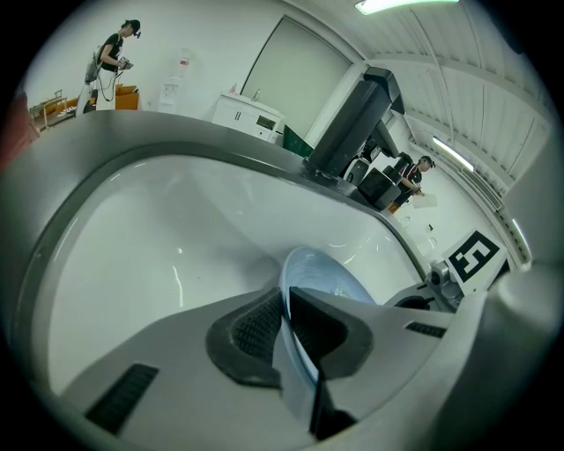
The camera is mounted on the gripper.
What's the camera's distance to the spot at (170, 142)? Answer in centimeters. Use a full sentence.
Looking through the camera, the spot at (170, 142) is about 8.0 cm away.
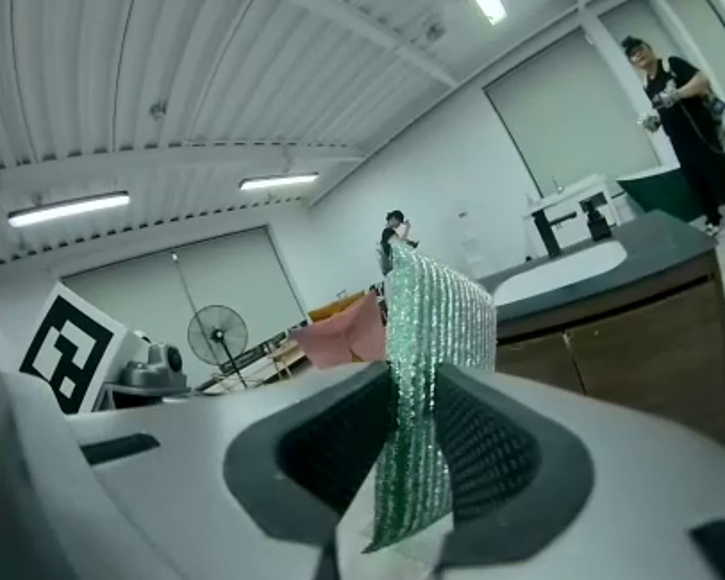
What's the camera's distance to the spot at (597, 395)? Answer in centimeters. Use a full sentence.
Looking through the camera, the spot at (597, 395) is about 53.6 cm away.
